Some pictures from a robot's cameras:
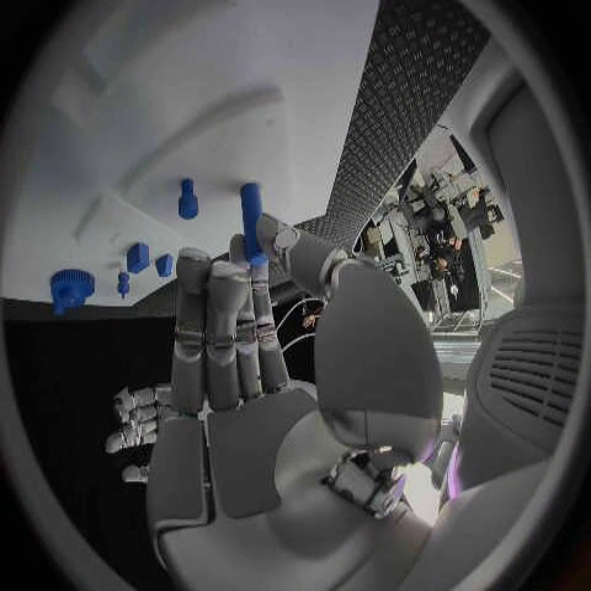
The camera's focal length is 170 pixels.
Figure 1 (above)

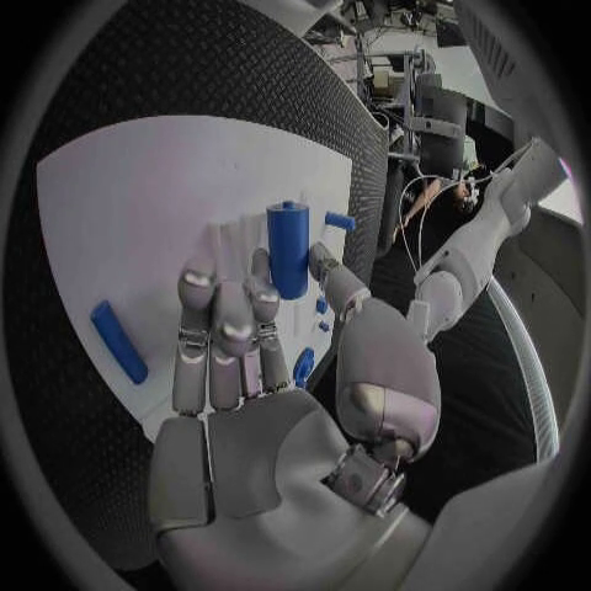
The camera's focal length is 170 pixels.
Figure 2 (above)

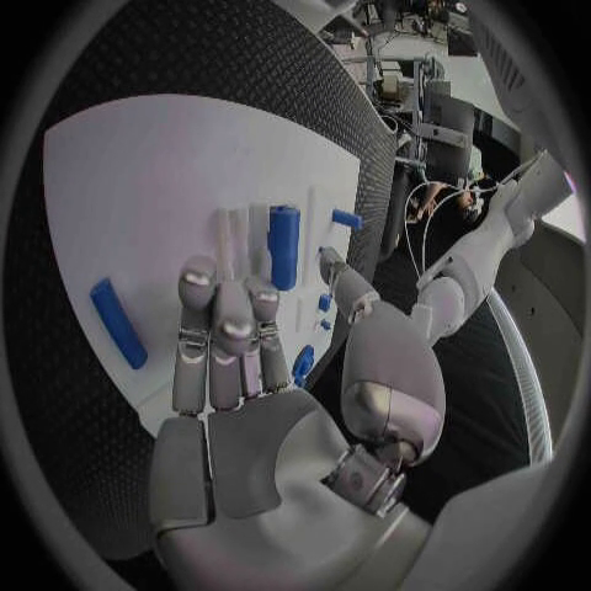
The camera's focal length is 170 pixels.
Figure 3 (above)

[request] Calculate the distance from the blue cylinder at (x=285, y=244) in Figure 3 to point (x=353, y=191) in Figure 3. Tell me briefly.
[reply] 0.219 m or so.
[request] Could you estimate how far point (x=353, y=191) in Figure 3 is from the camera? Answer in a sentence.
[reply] Its depth is about 0.272 m.
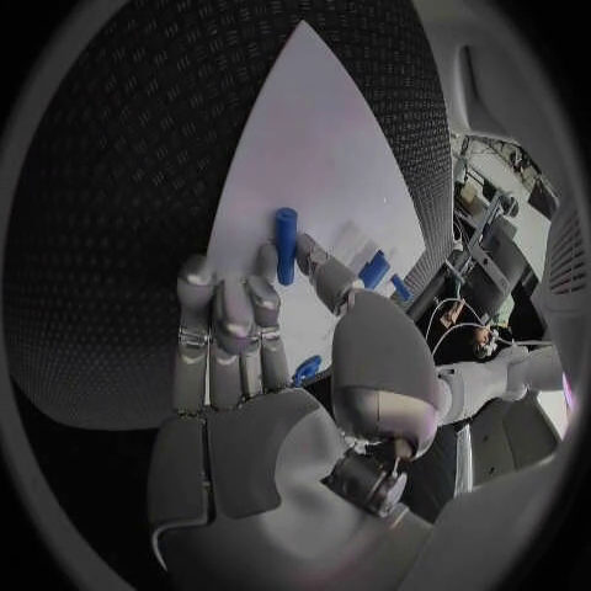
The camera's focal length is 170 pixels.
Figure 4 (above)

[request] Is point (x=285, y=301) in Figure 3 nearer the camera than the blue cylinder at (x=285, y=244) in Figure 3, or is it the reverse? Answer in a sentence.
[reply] The blue cylinder at (x=285, y=244) in Figure 3 is nearer the lens.
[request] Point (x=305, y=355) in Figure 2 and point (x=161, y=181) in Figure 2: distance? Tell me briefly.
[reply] Just about 0.295 m.
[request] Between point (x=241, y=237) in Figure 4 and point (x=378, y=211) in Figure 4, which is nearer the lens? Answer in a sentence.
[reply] Point (x=241, y=237) in Figure 4 is closer to the camera.
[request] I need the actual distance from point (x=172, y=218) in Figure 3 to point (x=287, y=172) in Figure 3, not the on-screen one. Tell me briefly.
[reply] Close to 0.110 m.
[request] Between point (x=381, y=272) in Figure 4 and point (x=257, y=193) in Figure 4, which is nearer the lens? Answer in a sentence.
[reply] The nearer one is point (x=257, y=193) in Figure 4.
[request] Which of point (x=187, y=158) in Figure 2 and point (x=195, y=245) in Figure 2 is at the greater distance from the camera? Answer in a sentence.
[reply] The farther one is point (x=195, y=245) in Figure 2.
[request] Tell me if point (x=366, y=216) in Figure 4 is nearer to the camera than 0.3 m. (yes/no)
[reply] Yes
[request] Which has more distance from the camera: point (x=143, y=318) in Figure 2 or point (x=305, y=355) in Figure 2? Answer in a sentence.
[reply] Point (x=305, y=355) in Figure 2 is further away.
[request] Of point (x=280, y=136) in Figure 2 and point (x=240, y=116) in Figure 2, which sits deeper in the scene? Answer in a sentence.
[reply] It's point (x=280, y=136) in Figure 2.
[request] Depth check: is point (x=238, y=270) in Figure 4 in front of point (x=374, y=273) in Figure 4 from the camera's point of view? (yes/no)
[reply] Yes
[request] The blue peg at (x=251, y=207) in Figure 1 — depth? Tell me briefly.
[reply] About 0.111 m.
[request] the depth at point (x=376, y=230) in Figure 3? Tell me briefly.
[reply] 0.500 m.
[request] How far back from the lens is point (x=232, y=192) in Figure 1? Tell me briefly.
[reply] 0.118 m or so.
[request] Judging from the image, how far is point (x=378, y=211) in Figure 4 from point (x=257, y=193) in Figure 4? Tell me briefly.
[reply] approx 0.126 m
